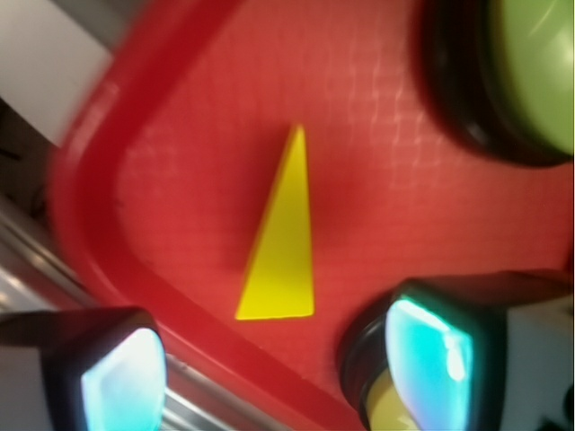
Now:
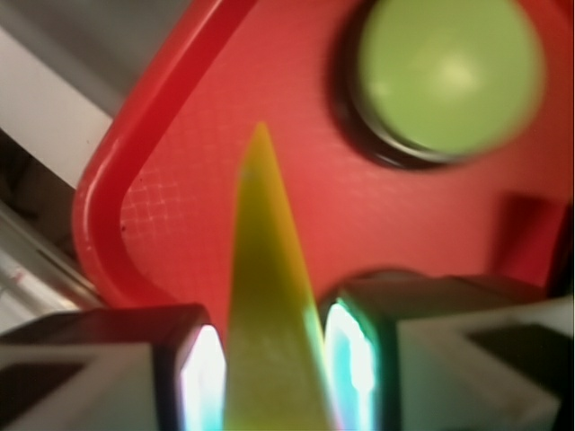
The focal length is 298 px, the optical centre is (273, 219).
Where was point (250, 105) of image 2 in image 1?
[308, 50]
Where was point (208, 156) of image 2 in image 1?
[243, 117]
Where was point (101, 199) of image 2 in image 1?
[92, 165]
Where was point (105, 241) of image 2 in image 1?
[96, 221]
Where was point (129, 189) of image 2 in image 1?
[131, 153]
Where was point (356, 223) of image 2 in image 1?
[421, 221]
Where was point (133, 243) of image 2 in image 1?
[132, 224]
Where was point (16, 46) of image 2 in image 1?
out of view
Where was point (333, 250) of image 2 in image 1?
[387, 251]
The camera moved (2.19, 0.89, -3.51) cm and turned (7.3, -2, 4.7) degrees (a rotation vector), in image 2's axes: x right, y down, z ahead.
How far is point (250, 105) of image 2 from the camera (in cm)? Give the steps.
Same point in image 1: (308, 50)
Lens distortion: small
Without the rotation = (308, 50) rotated by (-7.3, 2, -4.7) degrees = (304, 94)
Parallax in x = 304 - 250 = 54 px
Pixels from centre = 304 - 273 = 31 px
Depth = (focal length * move right - pixels from centre * move ahead) / parallax = (298 * 2.19 - 31 * (-3.51)) / 54 = (652.62 - (-108.81)) / 54 = 761.43 / 54 = 14.1 cm
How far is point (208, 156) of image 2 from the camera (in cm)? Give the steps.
Same point in image 1: (243, 117)
Lens distortion: small
Without the rotation = (243, 117) rotated by (-7.3, 2, -4.7) degrees = (248, 160)
Parallax in x = 248 - 208 = 40 px
Pixels from centre = 248 - 273 = -25 px
Depth = (focal length * move right - pixels from centre * move ahead) / parallax = (298 * 2.19 - (-25) * (-3.51)) / 40 = (652.62 - 87.75) / 40 = 564.87 / 40 = 14.1 cm
